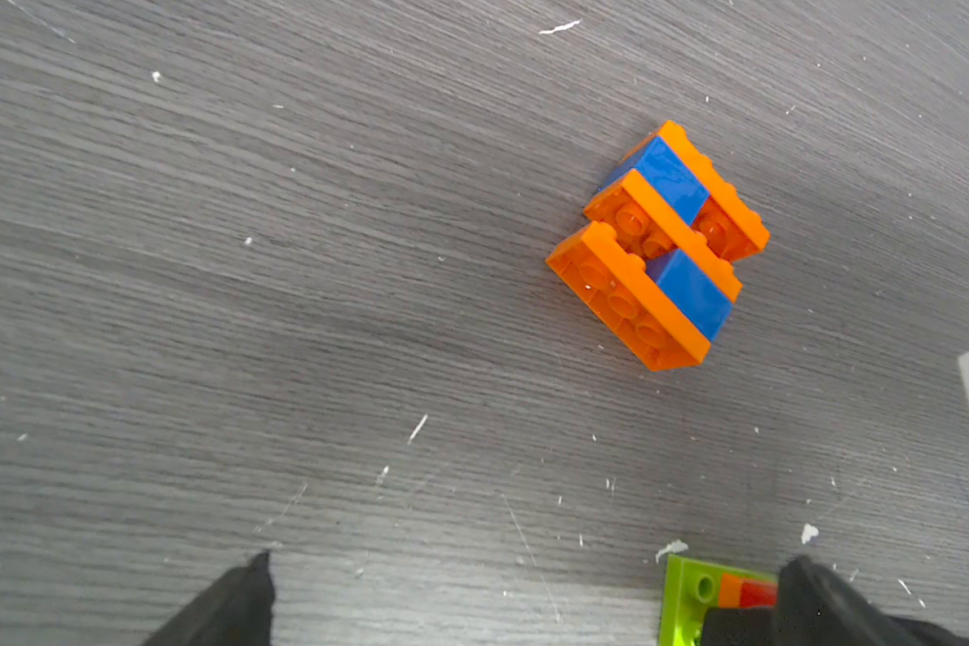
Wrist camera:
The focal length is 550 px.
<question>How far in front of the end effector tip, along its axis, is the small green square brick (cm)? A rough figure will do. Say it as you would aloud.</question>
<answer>eight centimetres</answer>
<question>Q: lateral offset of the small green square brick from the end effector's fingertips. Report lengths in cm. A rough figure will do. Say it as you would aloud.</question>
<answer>seven centimetres right</answer>
